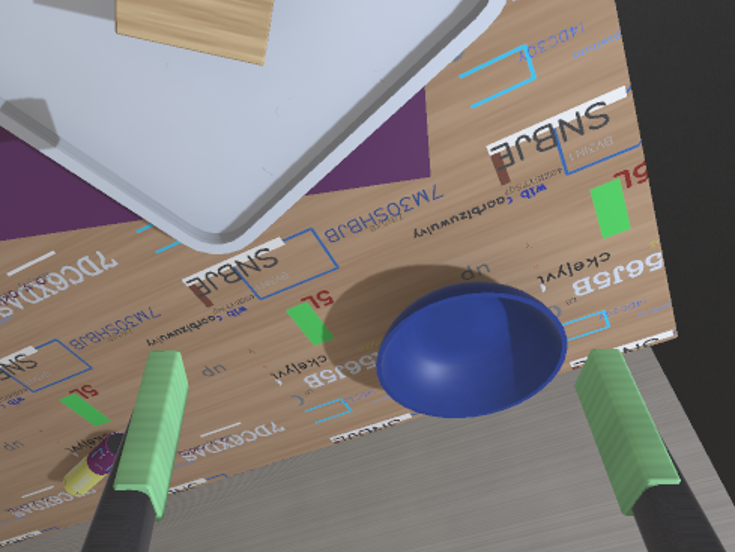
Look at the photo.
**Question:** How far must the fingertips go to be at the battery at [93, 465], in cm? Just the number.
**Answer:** 37.7

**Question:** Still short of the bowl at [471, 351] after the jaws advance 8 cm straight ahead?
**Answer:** yes

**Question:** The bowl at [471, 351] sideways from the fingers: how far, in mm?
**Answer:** right by 78

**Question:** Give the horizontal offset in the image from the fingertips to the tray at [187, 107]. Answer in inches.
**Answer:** left by 3.0

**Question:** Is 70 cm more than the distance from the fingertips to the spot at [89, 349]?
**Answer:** yes

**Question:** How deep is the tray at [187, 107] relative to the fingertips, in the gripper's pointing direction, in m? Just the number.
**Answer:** 0.168

